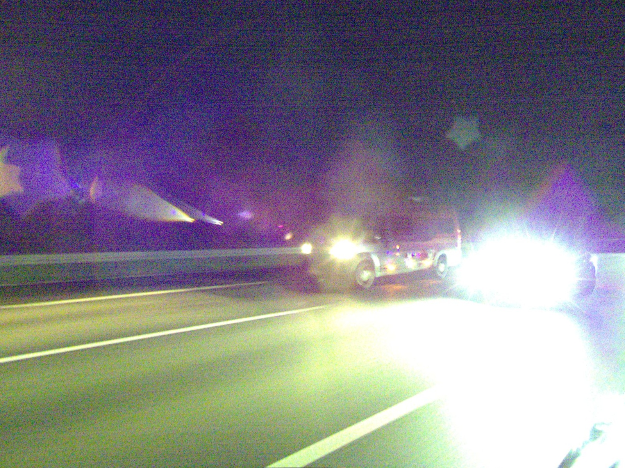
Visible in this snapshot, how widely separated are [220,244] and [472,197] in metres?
40.4

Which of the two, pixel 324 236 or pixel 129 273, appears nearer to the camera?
pixel 324 236

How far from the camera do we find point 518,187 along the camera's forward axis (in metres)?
46.1

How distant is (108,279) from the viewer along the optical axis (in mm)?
11823

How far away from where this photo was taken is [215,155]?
73.5ft

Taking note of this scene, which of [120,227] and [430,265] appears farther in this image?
[120,227]

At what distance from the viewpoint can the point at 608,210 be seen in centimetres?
8225

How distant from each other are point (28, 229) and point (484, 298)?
1736cm

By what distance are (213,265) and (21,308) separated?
8782 mm

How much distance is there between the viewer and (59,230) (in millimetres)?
14334

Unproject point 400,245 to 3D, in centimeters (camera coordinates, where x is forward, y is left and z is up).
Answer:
(1166, -260, -34)

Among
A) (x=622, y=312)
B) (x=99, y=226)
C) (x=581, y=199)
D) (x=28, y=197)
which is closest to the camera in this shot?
(x=622, y=312)

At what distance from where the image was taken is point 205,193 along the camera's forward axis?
22311 mm

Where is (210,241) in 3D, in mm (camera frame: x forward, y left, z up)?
(18590, 4961, -380)

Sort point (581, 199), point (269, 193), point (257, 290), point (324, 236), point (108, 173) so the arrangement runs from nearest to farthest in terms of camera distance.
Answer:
point (257, 290) → point (324, 236) → point (108, 173) → point (269, 193) → point (581, 199)

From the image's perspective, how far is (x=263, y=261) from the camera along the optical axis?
17.7 metres

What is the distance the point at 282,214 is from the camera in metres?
22.7

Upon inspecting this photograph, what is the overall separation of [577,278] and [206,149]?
20.8m

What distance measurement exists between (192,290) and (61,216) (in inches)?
372

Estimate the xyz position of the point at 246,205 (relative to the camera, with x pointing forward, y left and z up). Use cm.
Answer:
(2034, 352, 146)

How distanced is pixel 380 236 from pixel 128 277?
321 inches

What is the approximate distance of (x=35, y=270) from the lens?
468 inches

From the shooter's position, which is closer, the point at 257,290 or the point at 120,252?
the point at 257,290
